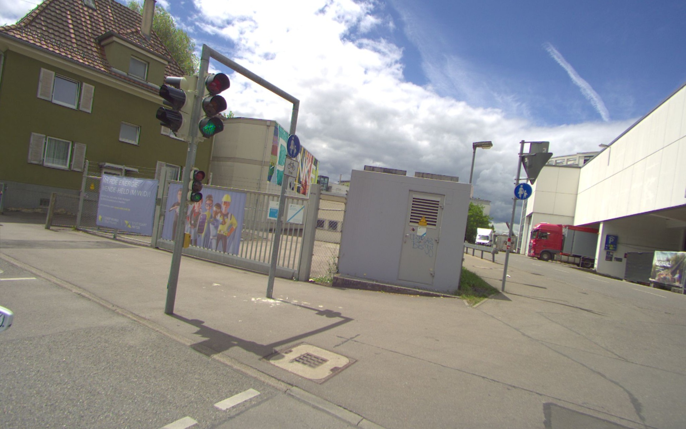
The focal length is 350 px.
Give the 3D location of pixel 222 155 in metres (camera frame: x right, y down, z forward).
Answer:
(-12.64, -6.88, 36.60)

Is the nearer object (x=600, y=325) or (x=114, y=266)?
(x=600, y=325)

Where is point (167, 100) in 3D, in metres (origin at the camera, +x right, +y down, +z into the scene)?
(-2.26, -1.52, 4.51)

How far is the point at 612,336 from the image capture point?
6.01 meters

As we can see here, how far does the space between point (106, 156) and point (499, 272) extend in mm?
18990

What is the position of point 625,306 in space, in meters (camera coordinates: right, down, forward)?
(7.10, 2.00, 8.90)

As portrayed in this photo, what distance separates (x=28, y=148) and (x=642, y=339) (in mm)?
21521

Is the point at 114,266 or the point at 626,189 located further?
the point at 626,189

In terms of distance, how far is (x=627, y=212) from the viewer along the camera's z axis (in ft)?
86.2

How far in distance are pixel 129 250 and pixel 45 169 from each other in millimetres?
9578

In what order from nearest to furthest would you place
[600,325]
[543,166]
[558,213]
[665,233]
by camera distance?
[600,325]
[543,166]
[665,233]
[558,213]

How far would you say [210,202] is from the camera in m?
10.0

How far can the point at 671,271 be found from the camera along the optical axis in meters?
18.6

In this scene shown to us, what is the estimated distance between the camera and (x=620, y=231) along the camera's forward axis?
31248 millimetres

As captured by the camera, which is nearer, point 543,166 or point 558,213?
point 543,166

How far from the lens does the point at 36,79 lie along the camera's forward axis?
15220 millimetres

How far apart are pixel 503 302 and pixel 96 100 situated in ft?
64.2

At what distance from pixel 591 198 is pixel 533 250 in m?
7.56

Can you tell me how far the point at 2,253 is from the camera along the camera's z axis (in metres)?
7.31

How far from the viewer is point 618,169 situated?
2943 centimetres

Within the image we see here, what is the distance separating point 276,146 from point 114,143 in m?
19.1

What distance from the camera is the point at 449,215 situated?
868 centimetres

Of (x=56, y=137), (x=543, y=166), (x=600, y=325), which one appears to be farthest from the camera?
(x=56, y=137)
